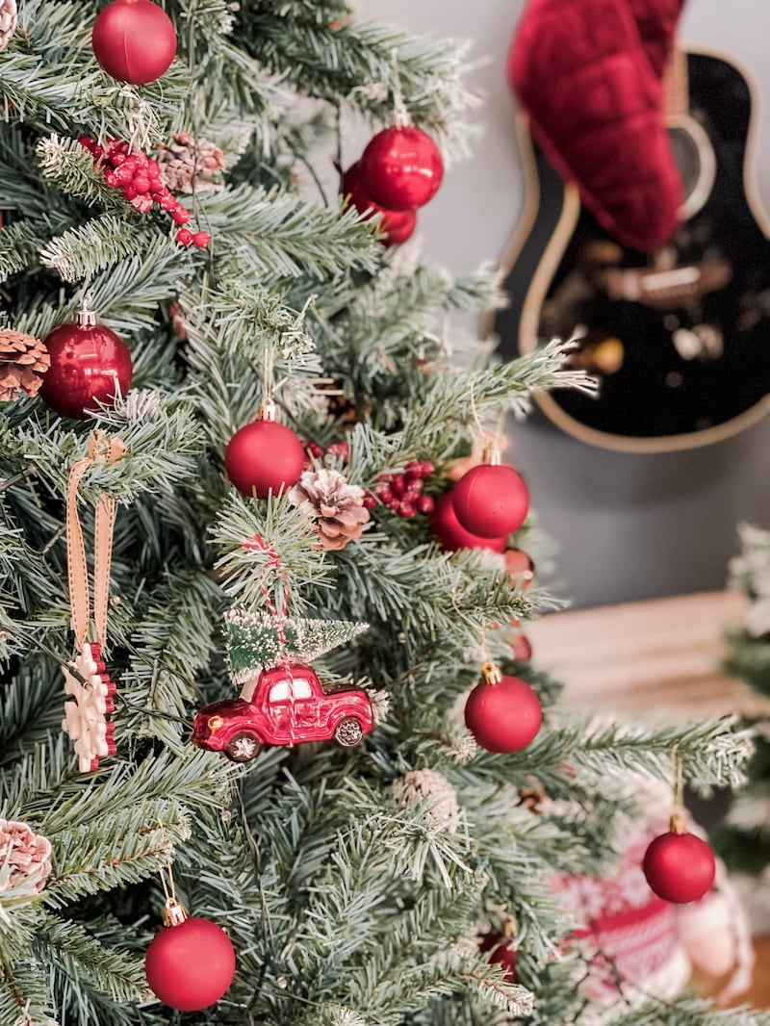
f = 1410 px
| lens-to-red berry cluster @ (141, 184) distance | 84 centimetres |
| grip width for the red ornament on branch @ (86, 367) | 5 centimetres |
| the frosted pine cone @ (331, 506) maximum length | 5 centimetres |
